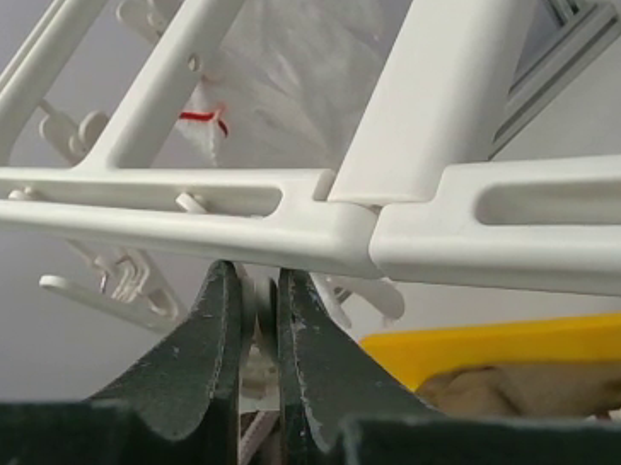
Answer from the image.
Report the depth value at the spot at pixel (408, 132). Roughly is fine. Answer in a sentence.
I'd say 13 cm.
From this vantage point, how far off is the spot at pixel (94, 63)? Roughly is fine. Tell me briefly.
62 cm from the camera.
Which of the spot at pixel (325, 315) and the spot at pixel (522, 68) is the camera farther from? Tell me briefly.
the spot at pixel (522, 68)
